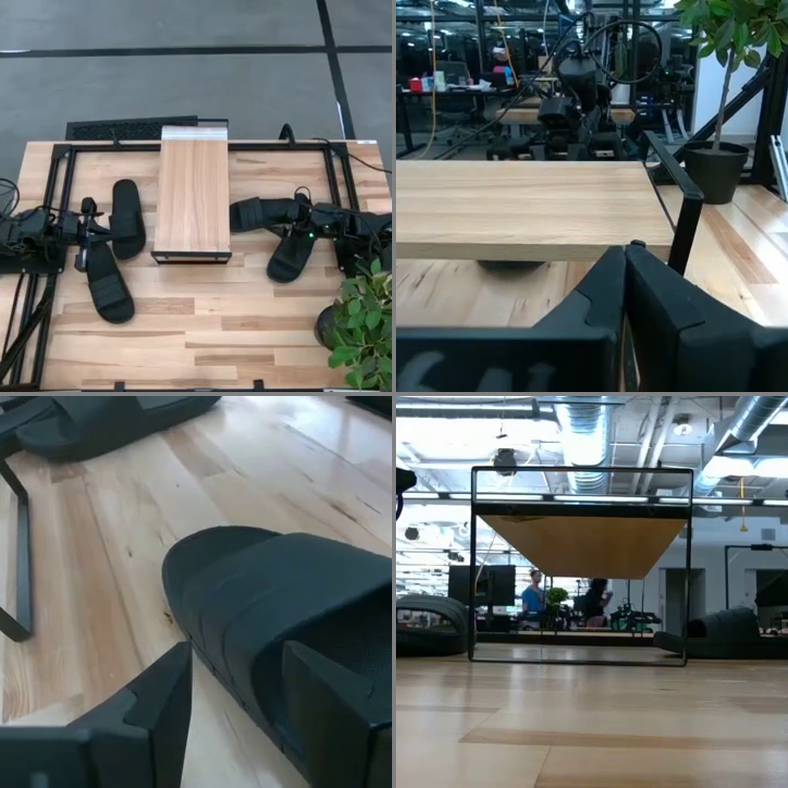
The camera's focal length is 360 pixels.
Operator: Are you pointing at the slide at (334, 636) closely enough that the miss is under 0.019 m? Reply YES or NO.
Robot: NO
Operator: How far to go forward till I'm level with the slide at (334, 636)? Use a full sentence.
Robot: For the fingertips to be even with the slide at (334, 636), the arm must advance 0.040 m.
